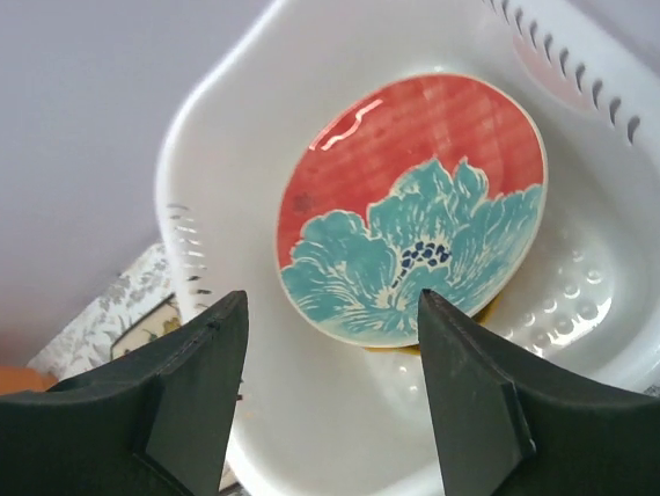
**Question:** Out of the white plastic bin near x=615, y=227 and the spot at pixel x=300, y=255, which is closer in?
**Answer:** white plastic bin near x=615, y=227

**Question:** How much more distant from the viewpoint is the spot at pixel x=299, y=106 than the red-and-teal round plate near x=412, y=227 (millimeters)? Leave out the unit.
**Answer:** 81

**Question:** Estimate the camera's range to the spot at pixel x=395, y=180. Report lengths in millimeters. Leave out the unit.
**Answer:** 356

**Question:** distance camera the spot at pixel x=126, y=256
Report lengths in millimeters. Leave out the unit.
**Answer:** 654

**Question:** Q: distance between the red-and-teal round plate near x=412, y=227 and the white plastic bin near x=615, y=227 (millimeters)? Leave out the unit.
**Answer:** 135

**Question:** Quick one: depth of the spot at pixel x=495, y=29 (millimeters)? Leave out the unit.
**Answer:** 264

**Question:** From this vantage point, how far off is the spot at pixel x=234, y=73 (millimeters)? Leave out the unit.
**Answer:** 373

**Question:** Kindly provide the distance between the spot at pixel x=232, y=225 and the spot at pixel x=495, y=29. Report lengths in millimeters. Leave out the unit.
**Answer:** 251

